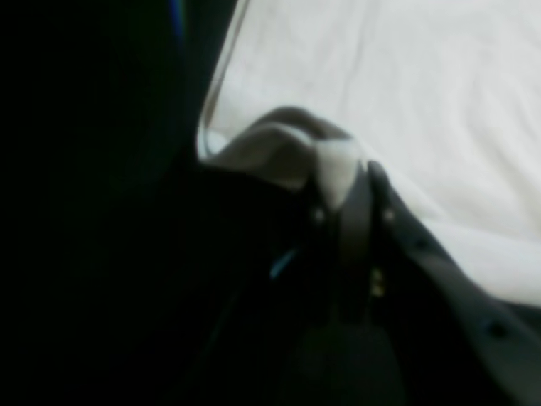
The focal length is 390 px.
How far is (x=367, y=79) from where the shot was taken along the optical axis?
201mm

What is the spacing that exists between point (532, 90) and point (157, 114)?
0.735ft

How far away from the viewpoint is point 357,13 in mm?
204

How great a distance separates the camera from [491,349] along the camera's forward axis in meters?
0.056

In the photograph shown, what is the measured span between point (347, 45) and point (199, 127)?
3.48 inches

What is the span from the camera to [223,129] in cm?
18.6

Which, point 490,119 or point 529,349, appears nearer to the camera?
point 529,349

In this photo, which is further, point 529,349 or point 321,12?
point 321,12

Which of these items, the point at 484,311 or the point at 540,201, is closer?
the point at 484,311

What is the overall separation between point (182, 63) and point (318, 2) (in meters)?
0.078

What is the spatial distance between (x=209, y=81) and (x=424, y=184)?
4.80 inches

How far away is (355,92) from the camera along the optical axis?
199mm

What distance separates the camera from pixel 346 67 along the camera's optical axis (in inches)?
7.87

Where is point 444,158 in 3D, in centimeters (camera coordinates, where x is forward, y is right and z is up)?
(20.6, 9.9, 2.6)

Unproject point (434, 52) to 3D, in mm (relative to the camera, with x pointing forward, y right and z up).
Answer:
(211, 94, 88)

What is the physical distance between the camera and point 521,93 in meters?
0.222

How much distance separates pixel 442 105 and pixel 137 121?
15.8cm

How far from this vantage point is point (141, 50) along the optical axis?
0.183 m

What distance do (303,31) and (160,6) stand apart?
67 millimetres

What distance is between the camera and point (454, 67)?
0.213m

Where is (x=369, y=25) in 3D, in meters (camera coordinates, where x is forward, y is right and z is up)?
(0.204, 0.054, 0.097)
